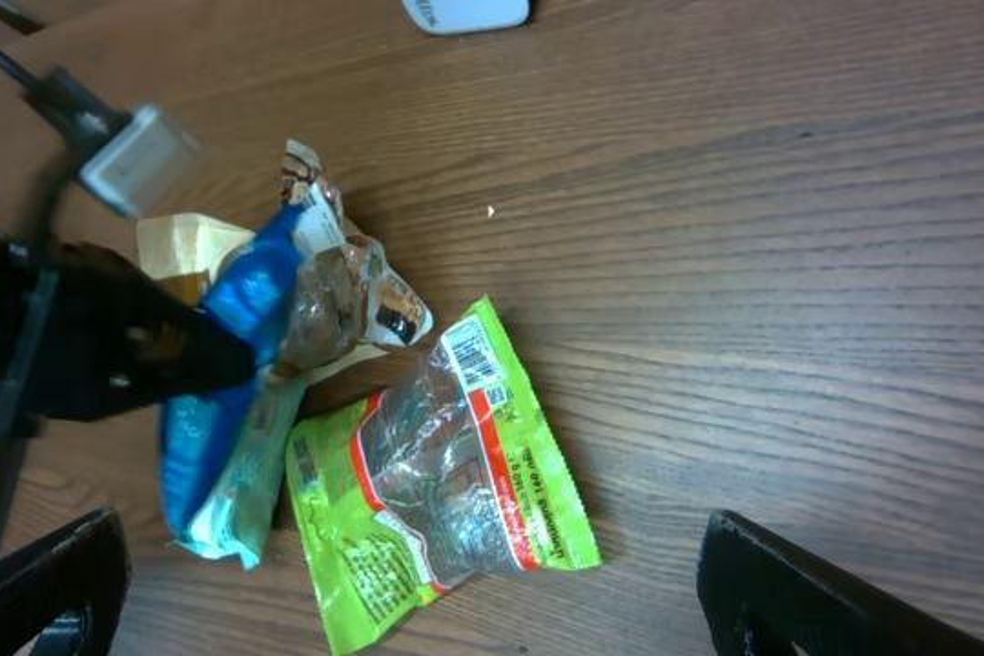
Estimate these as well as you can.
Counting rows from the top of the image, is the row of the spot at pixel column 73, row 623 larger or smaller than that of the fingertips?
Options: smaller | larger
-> larger
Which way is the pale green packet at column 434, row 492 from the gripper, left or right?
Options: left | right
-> right
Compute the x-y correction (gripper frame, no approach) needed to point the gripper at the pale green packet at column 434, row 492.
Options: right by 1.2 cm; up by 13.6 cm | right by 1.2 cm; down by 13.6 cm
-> right by 1.2 cm; down by 13.6 cm
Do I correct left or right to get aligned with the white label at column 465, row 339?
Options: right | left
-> right
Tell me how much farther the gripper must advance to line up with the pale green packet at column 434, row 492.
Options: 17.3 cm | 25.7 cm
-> 17.3 cm
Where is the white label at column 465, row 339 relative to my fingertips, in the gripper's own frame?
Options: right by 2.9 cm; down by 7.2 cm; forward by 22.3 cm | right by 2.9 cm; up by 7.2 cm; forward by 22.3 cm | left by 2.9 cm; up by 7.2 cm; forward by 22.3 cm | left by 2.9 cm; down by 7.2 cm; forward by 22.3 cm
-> right by 2.9 cm; down by 7.2 cm; forward by 22.3 cm
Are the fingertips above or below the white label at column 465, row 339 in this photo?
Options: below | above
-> below
